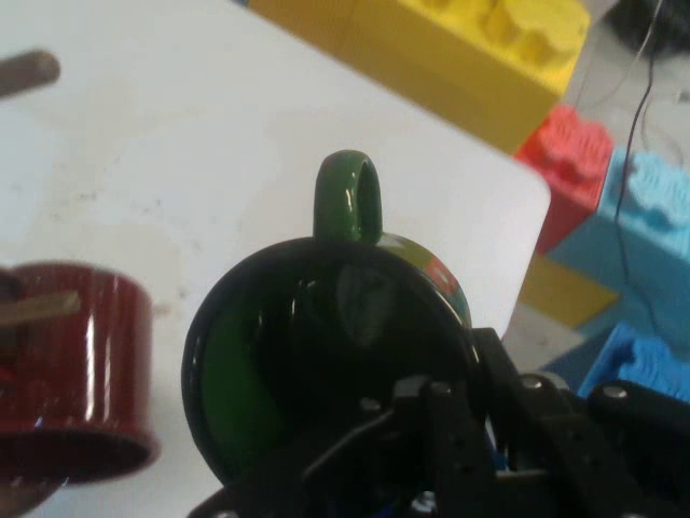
does the point at (152, 201) sit closer to the lens than the point at (386, 53) does
[A] No
[B] Yes
[B] Yes

How far does the point at (14, 188) lie from the point of view of this shot?
[A] 81.1 cm
[B] 141.3 cm
[C] 46.5 cm
[C] 46.5 cm

Compare the point at (207, 490) with the point at (528, 241): which one is closer to the camera?
[A] the point at (528, 241)
[B] the point at (207, 490)
[B] the point at (207, 490)

distance from the point at (152, 201) to the point at (14, 188)?
[A] 9.3 cm
[B] 18.2 cm
[A] 9.3 cm

